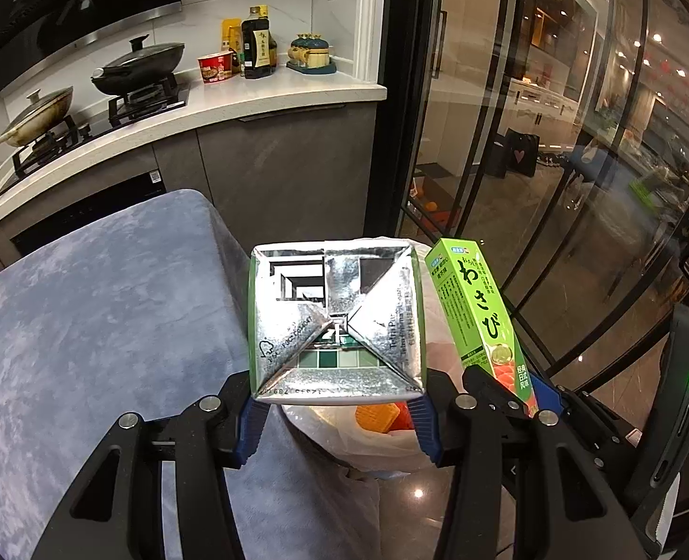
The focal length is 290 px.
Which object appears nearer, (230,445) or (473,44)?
(230,445)

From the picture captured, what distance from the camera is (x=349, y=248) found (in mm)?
86

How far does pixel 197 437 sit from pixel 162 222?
1.349 ft

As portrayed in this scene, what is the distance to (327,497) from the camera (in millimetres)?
215

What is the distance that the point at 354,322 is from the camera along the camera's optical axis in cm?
8.2

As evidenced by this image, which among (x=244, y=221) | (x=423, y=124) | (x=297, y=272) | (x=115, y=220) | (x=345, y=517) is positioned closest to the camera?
(x=297, y=272)

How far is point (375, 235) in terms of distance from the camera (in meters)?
1.08

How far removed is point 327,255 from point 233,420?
5.6cm

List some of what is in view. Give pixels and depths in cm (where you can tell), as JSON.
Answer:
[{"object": "white kitchen counter", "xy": [259, 101], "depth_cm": 58.2}, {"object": "dark sauce bottle", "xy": [258, 45], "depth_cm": 66.6}, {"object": "black wok", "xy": [138, 65], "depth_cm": 46.9}, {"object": "blue-grey cloth", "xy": [75, 304]}, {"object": "wasabi box", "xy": [479, 316], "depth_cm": 17.4}, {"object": "green drink carton", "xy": [337, 320], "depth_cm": 8.2}]

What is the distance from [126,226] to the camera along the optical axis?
364mm

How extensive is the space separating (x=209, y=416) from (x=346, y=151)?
33.76 inches

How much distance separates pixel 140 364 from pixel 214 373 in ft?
0.28

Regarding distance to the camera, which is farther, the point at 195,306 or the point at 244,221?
the point at 244,221

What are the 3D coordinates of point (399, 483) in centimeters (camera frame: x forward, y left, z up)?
(75.0, -17.9, -64.5)

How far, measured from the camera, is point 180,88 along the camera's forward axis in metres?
0.73

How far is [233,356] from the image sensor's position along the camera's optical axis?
256mm

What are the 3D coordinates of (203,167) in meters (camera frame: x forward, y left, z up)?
(0.652, 0.365, 0.289)

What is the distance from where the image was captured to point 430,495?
721mm
